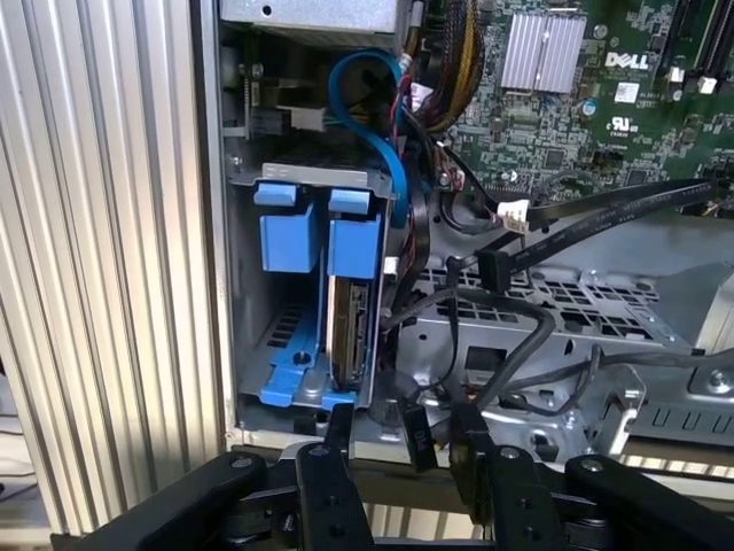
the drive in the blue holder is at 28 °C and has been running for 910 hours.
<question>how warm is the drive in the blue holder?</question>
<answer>the drive is at 28 °C.</answer>
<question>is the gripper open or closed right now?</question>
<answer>it's open</answer>
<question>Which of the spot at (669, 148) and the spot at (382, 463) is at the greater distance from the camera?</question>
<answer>the spot at (669, 148)</answer>
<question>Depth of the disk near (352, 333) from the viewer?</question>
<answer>22.2 centimeters</answer>
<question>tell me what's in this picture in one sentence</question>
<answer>a black gripper is reaching into an opened dell computer with a green circuit board, blue drive holders and a bunch of loose black wiring.</answer>
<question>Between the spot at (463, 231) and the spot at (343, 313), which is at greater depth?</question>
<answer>the spot at (463, 231)</answer>
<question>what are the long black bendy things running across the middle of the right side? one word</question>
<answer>cables</answer>
